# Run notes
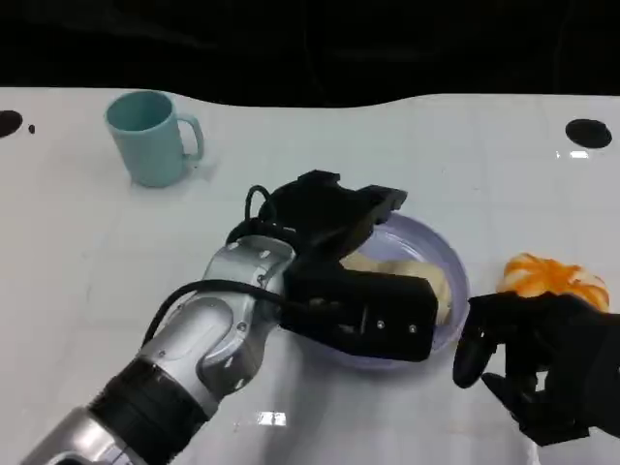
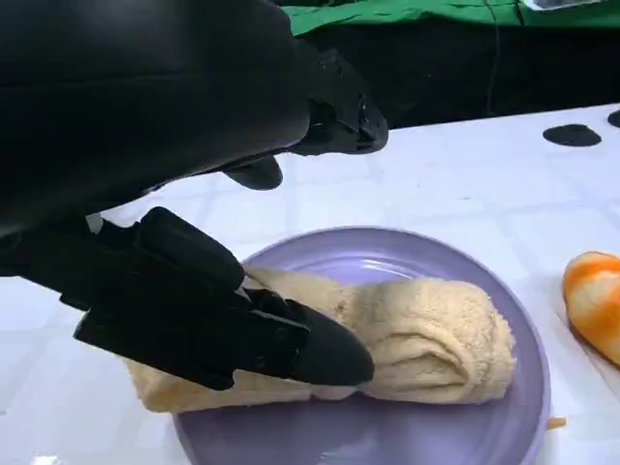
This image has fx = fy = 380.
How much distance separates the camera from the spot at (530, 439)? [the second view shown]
0.156 meters.
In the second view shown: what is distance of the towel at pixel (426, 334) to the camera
0.159 meters.
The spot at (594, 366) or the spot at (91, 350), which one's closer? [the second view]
The spot at (594, 366).
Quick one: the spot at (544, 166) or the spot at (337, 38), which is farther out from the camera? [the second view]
The spot at (337, 38).
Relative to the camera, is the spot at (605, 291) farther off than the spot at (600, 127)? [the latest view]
No.
